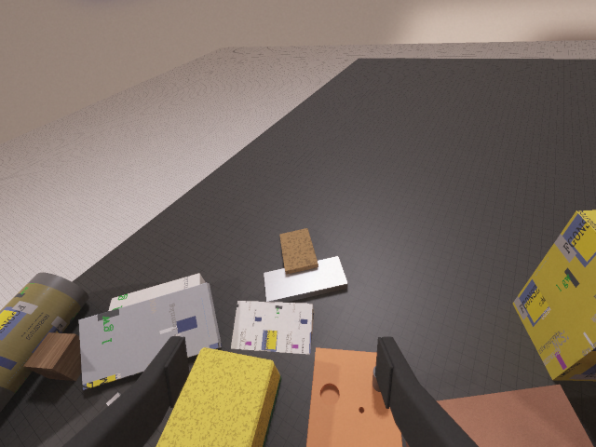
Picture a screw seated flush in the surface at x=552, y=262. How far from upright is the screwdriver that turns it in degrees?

90

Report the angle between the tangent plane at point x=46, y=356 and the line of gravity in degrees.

90

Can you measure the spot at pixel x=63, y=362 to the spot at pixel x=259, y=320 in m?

0.202

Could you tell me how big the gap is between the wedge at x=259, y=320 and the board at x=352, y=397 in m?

0.006

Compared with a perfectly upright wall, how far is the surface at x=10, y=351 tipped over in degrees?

31

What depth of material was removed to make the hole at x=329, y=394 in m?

0.006

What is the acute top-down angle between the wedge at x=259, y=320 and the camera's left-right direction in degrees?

7

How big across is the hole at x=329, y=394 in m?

0.017

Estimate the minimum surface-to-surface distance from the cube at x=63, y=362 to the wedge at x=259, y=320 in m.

0.163

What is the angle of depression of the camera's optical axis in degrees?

43

